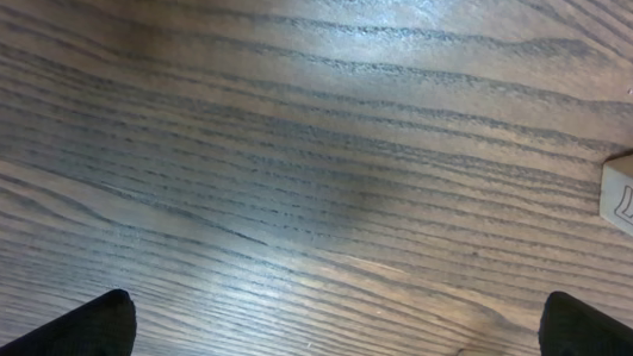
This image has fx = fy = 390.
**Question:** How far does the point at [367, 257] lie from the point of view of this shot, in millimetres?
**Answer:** About 174 millimetres from the camera.

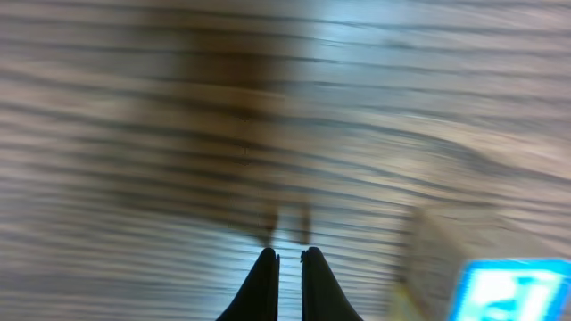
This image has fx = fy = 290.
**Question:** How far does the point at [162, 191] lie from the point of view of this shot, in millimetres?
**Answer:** About 94 millimetres from the camera.

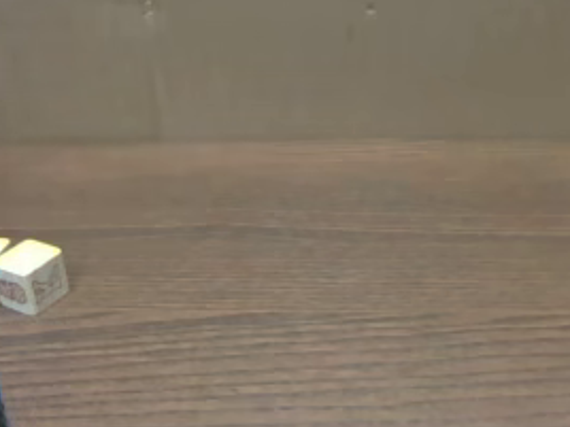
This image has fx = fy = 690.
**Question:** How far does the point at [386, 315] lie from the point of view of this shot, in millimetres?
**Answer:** About 404 millimetres from the camera.

